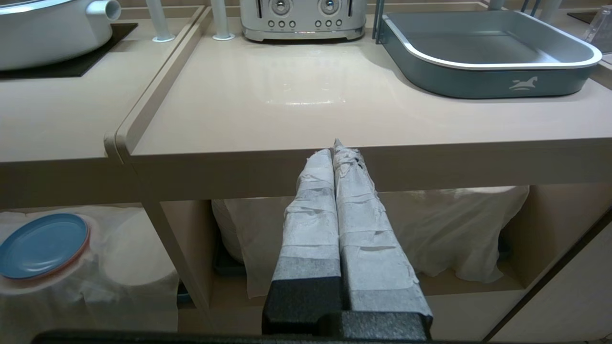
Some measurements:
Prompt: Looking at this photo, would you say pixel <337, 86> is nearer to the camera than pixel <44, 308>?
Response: yep

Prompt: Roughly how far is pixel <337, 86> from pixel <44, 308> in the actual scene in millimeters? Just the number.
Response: 838

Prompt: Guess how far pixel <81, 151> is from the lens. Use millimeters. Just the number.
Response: 428

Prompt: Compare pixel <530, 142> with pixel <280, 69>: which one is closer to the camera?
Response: pixel <530, 142>

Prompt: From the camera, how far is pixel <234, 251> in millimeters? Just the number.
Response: 776

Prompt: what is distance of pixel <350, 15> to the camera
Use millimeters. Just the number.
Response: 700

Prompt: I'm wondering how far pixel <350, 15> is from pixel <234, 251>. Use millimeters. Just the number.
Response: 630

